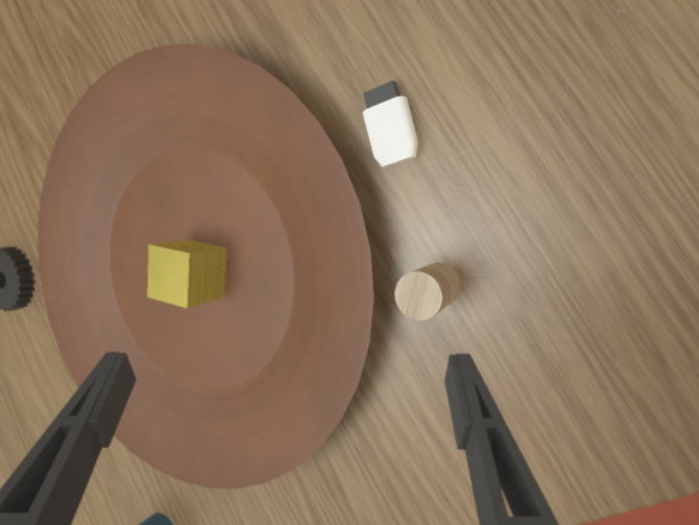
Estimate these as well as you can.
From the lens, pixel x=165, y=80 is about 29.7 centimeters away.
Straight-line distance, the plug at x=390, y=125 to the plate at x=240, y=194: 10.2 centimeters.
The distance from the camera to the plate at x=240, y=194 comes out to 29.7 centimeters.
The z-distance from the camera to the plug at x=390, y=125 is 24.6 centimeters.
The depth at the gear at x=9, y=278 is 40.1 centimeters.
